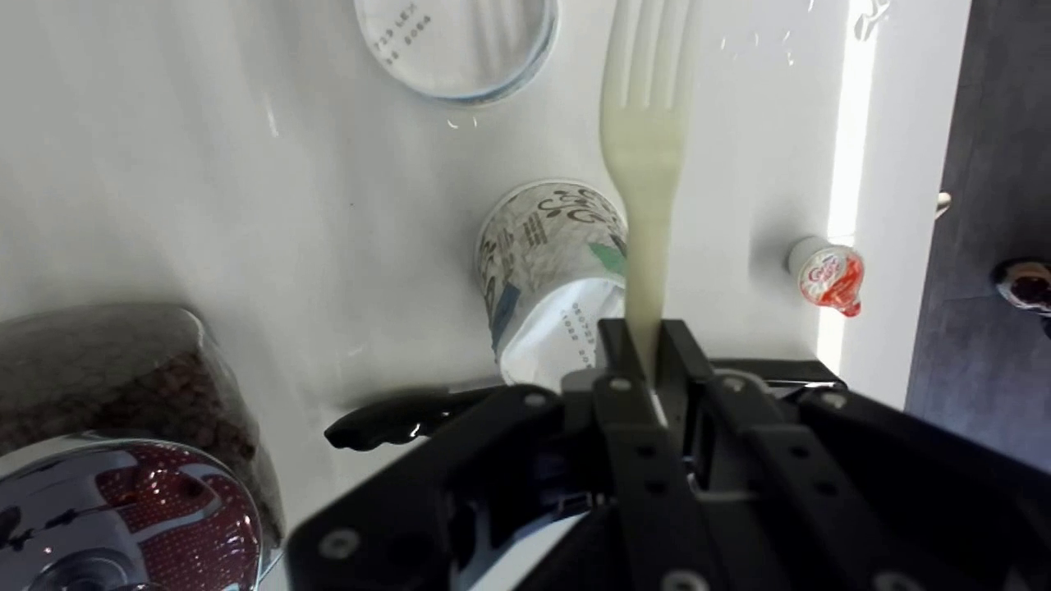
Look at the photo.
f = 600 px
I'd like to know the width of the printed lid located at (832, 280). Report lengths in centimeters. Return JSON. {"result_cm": 3.3}
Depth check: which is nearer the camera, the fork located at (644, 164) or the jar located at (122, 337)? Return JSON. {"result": "fork"}
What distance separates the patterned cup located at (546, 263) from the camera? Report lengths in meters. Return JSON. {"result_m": 0.245}
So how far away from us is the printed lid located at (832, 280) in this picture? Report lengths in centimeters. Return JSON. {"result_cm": 31.7}
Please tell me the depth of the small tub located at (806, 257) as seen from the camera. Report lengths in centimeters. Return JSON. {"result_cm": 32.1}
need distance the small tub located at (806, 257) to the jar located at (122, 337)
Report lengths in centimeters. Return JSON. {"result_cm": 33.5}
